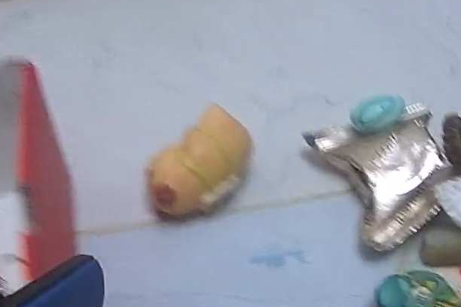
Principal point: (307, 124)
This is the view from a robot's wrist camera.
[request] From the gripper camera's point of view, where exactly is the crinkled silver wrapper? Please answer with x, y, z in centimeters using the axes x right, y down, z forward.
[reply] [6.2, 2.5, 36.2]
[request] Where would the tan plush toy be in the camera's coordinate system (x right, y down, z forward)? Give x, y, z in centimeters.
[reply] [-5.7, 2.4, 34.7]
